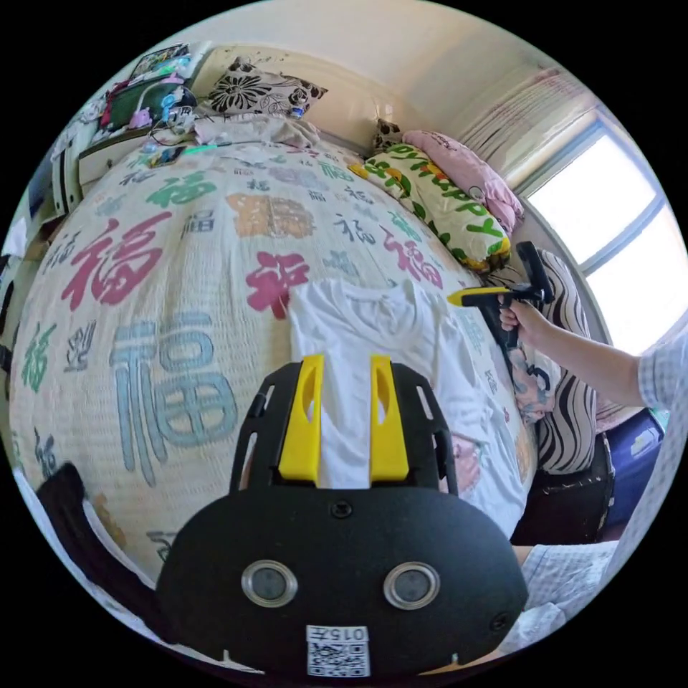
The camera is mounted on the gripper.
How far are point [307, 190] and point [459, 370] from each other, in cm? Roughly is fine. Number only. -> 54
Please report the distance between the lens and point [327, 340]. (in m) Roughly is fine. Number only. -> 0.25
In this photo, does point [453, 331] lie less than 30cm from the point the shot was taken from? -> no
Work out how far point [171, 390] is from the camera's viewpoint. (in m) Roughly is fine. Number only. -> 0.14
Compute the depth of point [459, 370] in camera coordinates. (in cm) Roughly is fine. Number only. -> 35
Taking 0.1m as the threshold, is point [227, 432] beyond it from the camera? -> yes
